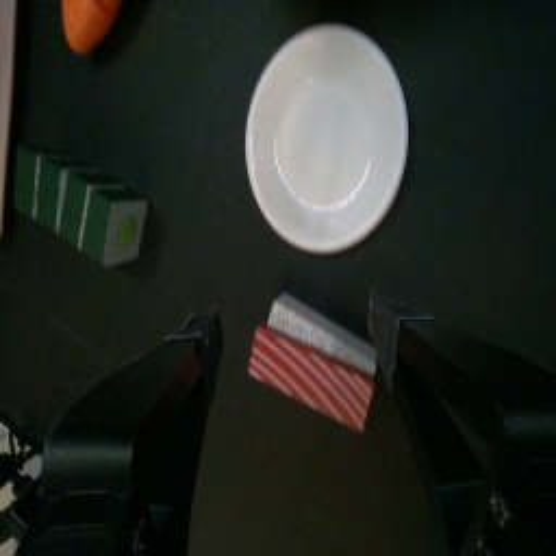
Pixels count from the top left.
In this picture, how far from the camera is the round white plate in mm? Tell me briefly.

The round white plate appears at a camera distance of 199 mm.

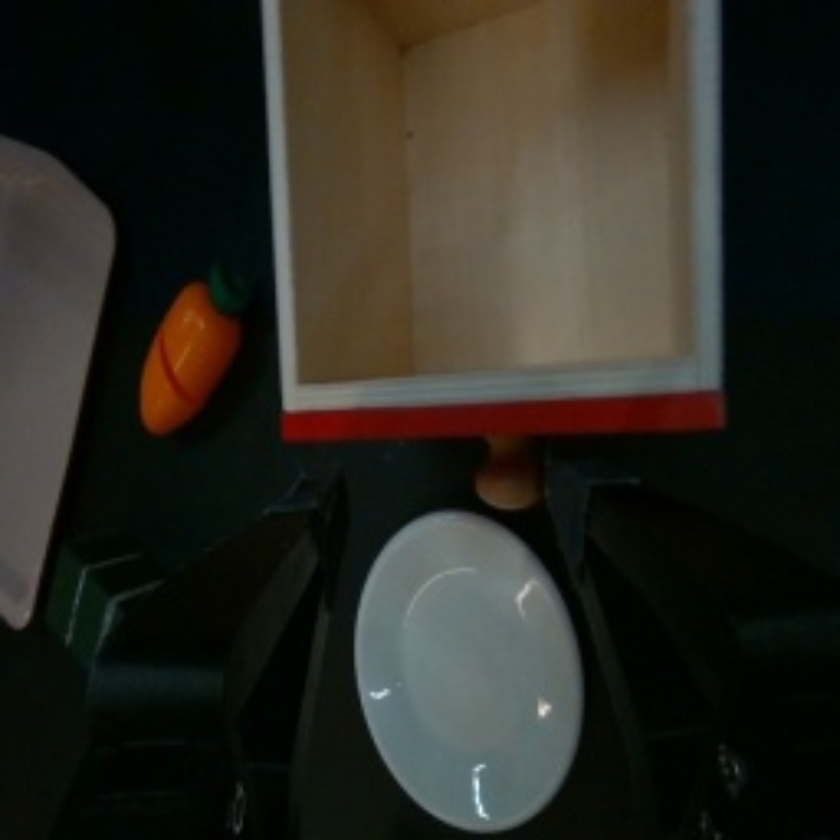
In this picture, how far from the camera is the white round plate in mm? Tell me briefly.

The white round plate appears at a camera distance of 200 mm.

